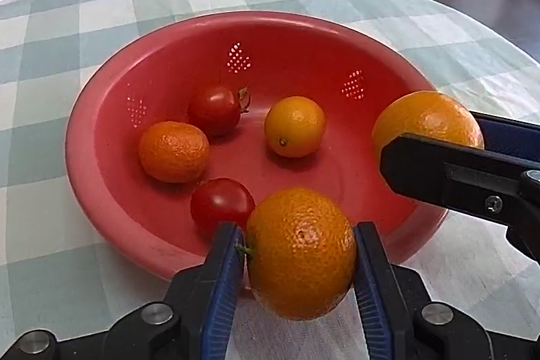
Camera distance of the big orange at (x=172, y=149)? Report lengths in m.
0.210 m
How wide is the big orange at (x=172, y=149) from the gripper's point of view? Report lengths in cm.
3.9 cm
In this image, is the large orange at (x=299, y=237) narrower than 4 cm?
Yes
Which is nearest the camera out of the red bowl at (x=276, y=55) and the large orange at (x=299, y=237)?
The large orange
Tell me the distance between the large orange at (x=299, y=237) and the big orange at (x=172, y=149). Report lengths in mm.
125 mm
